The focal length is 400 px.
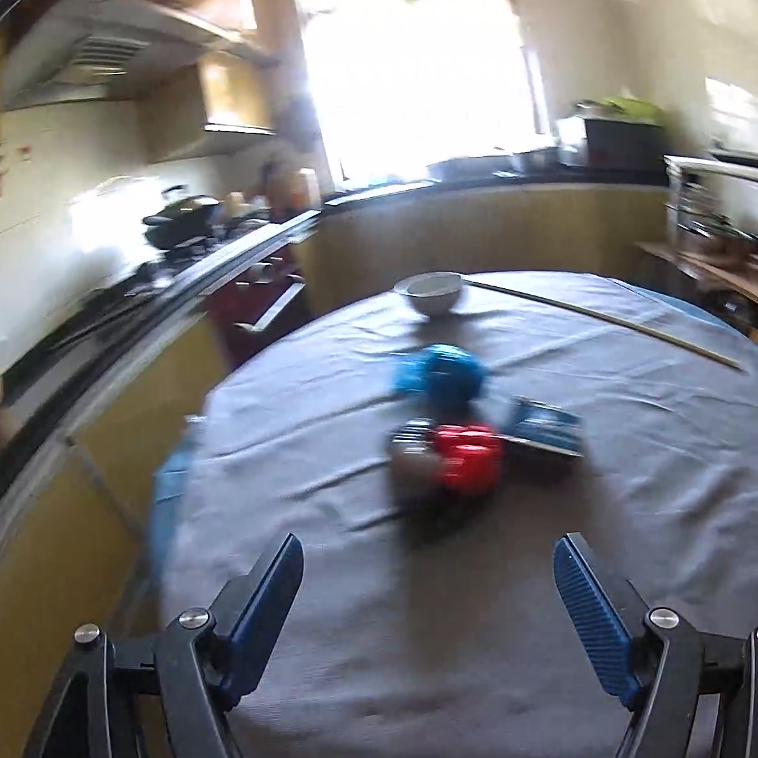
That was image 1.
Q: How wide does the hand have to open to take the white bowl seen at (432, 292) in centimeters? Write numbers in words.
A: nine centimetres
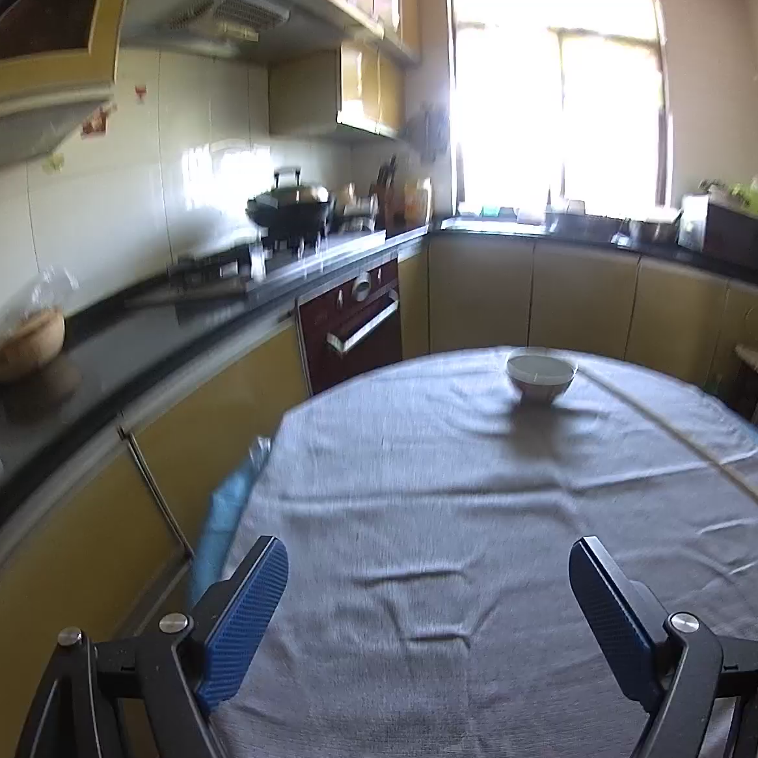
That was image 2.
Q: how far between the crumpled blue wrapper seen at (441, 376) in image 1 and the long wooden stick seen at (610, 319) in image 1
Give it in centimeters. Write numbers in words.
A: thirty-four centimetres
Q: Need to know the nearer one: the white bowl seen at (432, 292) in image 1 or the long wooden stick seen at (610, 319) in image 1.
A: the long wooden stick
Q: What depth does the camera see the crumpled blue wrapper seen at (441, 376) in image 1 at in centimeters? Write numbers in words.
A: forty-one centimetres
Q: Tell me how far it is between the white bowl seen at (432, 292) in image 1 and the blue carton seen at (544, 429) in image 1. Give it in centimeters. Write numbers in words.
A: forty-three centimetres
